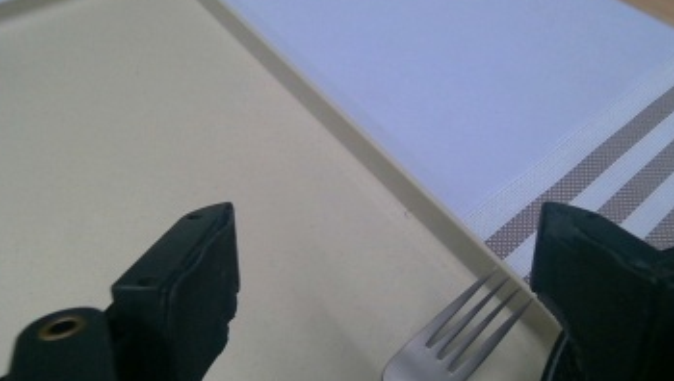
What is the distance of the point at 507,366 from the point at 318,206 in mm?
105

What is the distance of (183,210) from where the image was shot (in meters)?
0.200

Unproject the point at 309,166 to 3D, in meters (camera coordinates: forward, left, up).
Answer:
(0.214, 0.014, 0.012)

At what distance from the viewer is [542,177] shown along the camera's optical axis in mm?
211

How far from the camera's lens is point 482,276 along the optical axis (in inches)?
6.90

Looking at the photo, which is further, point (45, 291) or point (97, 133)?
point (97, 133)

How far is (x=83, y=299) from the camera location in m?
0.175

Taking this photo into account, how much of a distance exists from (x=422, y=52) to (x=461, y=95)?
0.043 metres

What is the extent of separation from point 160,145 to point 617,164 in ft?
0.785

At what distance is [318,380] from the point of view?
15.6 cm

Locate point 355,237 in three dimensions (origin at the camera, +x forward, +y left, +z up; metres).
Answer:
(0.190, -0.008, -0.022)

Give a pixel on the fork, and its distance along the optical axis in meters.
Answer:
(441, 341), 0.163 meters

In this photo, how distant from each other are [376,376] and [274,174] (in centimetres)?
10.6

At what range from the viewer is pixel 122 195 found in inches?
8.08

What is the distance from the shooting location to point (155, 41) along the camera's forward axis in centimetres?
27.4

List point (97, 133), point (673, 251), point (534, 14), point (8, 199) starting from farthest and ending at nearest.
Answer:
point (534, 14), point (97, 133), point (8, 199), point (673, 251)

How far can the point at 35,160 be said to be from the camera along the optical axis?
0.218 m
